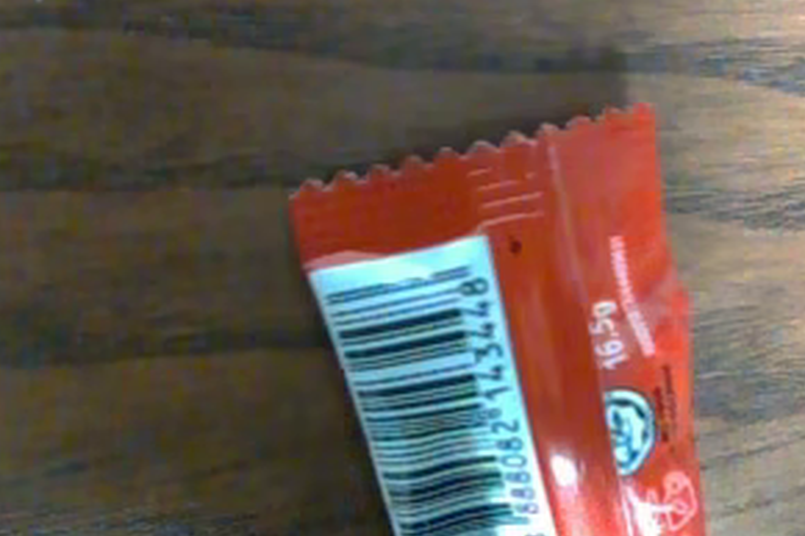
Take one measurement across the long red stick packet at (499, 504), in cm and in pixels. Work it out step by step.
Actual span ~ 3.1 cm
Edge pixels: (393, 524), (696, 469)
Span in pixels = sqrt((696 - 393)**2 + (524 - 469)**2) = 308 px
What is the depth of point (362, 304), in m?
0.081
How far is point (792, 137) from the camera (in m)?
0.092
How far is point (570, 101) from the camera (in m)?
0.084
